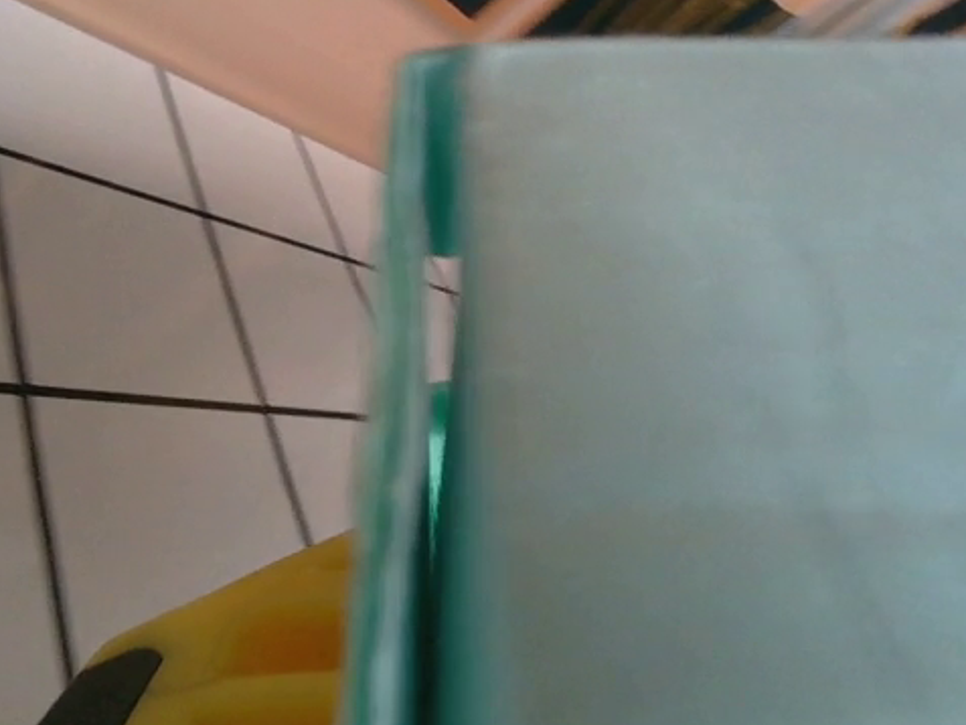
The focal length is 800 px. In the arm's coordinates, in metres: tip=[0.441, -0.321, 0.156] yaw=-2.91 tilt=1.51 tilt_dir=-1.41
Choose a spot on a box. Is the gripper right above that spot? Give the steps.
Box: pixel (746, 432)
Spot straight below the gripper: (429, 565)
Offset right in the image ~ -0.002 m
Offset up in the image ~ -0.009 m (as if seen from straight overhead; perspective puts the point's pixel above the landing spot)
Image right, in the arm's axes = (cos(yaw), sin(yaw)) = (cos(-2.91), sin(-2.91)) = (-0.973, -0.230)
Image up, in the arm's axes = (-sin(yaw), cos(yaw)) = (0.230, -0.973)
Move = offset right * image right + offset up * image up = -0.002 * (-0.973, -0.230) + (-0.009) * (0.230, -0.973) = (0.000, 0.009) m
New position = tip + move = (0.441, -0.321) + (0.000, 0.009) = (0.441, -0.312) m
Distance to move = sqrt(0.000**2 + 0.009**2) = 0.009 m
Lined up (within 0.02 m)? 0.009 < 0.02, so yes
